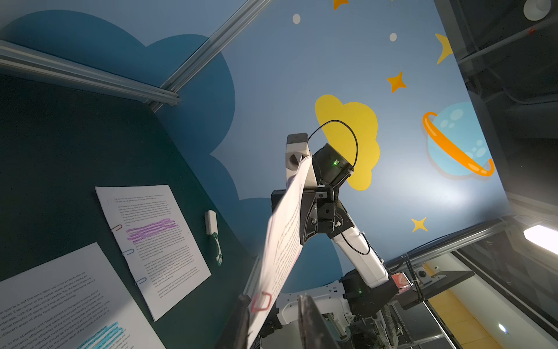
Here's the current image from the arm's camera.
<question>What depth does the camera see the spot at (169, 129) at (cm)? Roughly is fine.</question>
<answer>The camera is 76 centimeters from the spot at (169, 129).</answer>
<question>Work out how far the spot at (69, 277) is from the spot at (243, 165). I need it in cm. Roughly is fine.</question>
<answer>I get 55 centimeters.</answer>
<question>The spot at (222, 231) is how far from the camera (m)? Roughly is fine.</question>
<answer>0.75 meters.</answer>
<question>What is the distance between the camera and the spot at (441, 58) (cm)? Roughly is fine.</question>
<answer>I'd estimate 60 centimeters.</answer>
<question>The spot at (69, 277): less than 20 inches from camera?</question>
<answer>Yes</answer>
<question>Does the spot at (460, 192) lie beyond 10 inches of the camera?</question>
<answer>Yes</answer>
